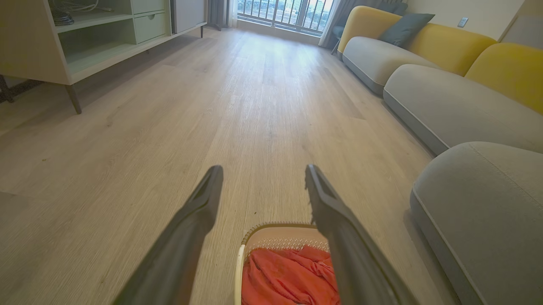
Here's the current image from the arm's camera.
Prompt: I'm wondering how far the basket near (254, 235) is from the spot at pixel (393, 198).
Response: 66.3cm

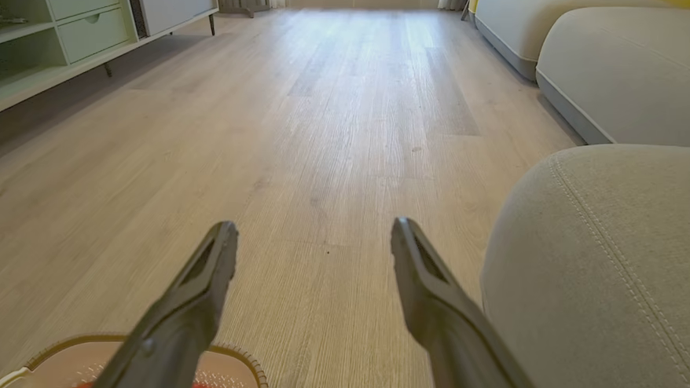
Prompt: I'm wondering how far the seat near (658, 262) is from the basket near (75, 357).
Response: 62.1cm

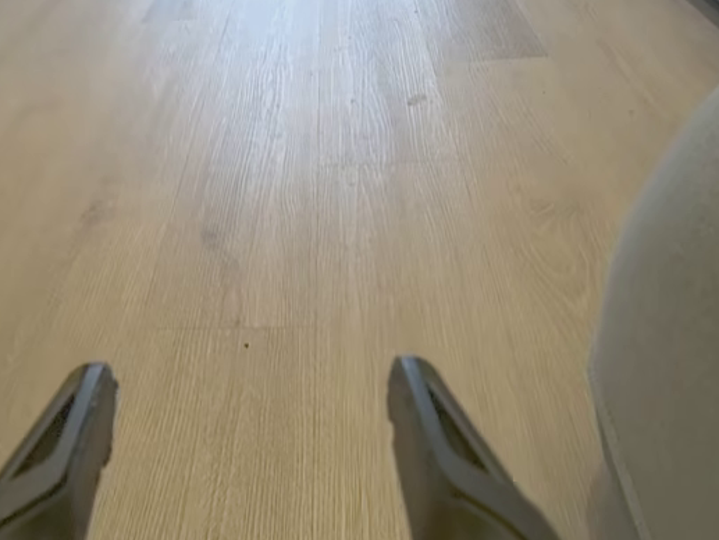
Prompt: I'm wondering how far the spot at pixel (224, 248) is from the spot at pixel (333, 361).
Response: 22.4cm

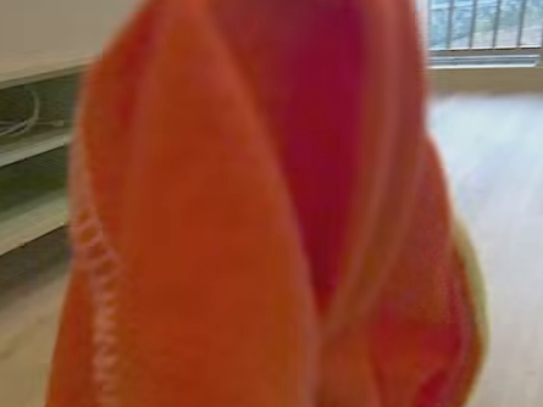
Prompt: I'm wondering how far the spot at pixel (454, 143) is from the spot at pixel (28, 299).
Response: 195.0cm

